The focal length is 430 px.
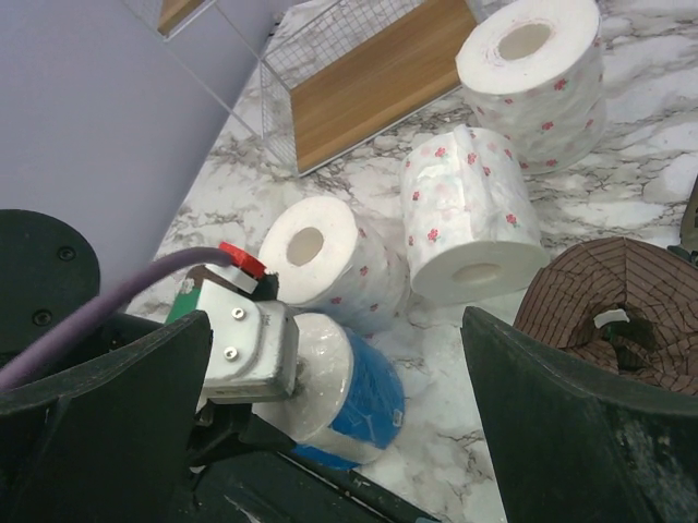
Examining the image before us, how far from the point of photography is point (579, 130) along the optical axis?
37.3 cm

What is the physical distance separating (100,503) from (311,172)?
0.553 m

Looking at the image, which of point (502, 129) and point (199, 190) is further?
point (199, 190)

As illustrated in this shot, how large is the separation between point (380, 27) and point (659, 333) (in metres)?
0.620

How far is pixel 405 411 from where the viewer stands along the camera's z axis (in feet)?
1.286

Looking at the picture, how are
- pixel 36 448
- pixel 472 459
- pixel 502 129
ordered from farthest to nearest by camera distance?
pixel 502 129
pixel 472 459
pixel 36 448

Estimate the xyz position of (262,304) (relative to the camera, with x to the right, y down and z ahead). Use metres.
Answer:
(-0.041, 0.019, 0.196)

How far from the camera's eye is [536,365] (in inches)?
3.56

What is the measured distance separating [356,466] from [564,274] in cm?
25.2

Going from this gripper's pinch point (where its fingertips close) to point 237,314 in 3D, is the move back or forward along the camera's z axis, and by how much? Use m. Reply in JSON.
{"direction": "forward", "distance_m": 0.041}

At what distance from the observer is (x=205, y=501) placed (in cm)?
46.5

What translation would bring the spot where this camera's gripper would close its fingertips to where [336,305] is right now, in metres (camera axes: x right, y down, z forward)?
(-0.007, 0.017, 0.224)

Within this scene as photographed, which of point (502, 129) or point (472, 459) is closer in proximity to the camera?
point (472, 459)

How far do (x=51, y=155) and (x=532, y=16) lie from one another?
26.46 inches

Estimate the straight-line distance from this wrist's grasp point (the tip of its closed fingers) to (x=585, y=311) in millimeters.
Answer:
161

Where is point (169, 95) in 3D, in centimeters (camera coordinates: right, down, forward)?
(-33.0, -30.5, 76.8)

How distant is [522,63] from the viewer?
13.43 inches

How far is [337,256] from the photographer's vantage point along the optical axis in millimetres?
360

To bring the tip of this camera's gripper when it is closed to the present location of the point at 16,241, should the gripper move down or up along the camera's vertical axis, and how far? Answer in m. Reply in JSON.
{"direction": "up", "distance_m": 0.028}

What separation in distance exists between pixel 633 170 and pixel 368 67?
391 mm

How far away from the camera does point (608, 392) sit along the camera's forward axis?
0.241 feet

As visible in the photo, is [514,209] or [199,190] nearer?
[514,209]

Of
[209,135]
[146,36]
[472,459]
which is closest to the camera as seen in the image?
[472,459]

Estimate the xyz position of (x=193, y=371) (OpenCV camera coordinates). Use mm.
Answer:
(-49, 33, 131)

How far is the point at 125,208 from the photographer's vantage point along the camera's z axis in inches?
29.03

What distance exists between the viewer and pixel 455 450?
1.173 feet

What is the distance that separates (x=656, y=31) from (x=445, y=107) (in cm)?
21.8
